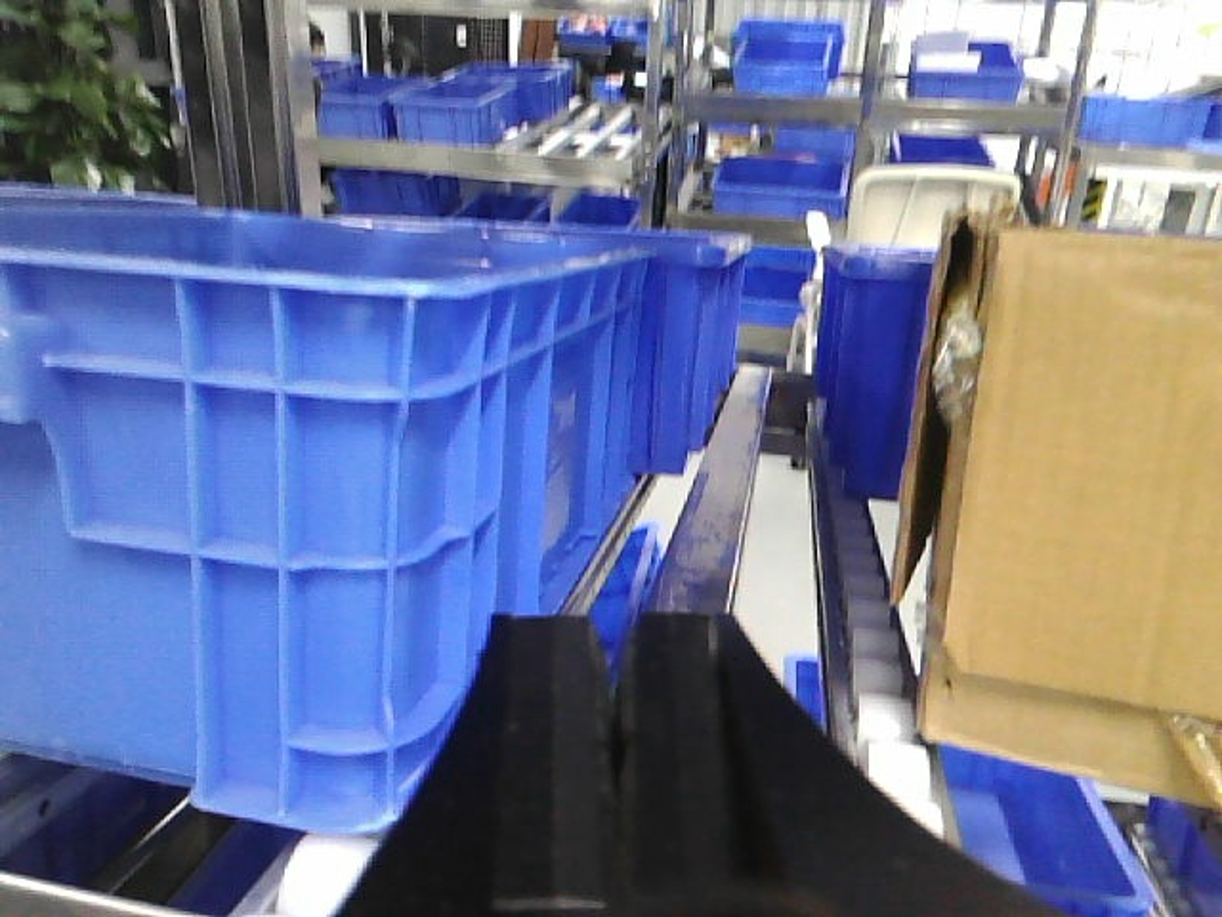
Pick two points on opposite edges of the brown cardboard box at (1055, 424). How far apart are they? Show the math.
True span: about 19.3 cm
Edges: (1055, 228), (1055, 768)
Apparent span = 768 - 228 = 540 px
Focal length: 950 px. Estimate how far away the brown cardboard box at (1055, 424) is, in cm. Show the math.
Distance = focal length * true span / apparent span = 950 * 19.3 / 540 = 34.0 cm
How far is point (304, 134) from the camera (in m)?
0.89
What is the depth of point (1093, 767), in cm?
34.2
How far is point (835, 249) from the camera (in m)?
0.70
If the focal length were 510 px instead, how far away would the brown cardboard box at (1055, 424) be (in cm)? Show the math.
Distance = focal length * true span / apparent span = 510 * 19.3 / 540 = 18.2 cm
